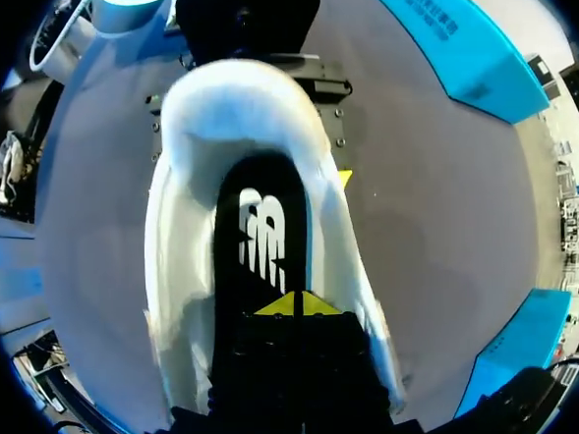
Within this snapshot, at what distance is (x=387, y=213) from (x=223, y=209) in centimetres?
13.3

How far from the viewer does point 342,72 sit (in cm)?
10.5

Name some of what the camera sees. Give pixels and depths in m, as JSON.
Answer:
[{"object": "black insole", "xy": [261, 186], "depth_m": 0.117}, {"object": "white logo", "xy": [263, 235], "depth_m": 0.116}]

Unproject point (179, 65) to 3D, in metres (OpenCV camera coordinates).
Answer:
(-0.125, -0.168, 0.159)

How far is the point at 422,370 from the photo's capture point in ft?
0.512

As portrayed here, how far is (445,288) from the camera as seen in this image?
0.167m

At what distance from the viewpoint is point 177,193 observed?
0.077 m

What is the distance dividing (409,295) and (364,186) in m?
0.112

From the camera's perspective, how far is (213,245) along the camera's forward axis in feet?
0.377

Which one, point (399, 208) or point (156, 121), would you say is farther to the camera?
point (399, 208)

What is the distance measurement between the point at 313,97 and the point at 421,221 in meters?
0.147

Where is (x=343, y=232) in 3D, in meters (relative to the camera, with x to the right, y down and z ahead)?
(0.020, 0.006, 0.077)

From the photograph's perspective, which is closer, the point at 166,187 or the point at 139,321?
the point at 166,187

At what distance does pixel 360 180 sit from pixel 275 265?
103 mm

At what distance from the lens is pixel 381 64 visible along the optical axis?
0.184 meters

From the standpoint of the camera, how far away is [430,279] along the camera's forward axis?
165 mm

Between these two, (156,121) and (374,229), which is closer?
(156,121)

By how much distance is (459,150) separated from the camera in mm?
185
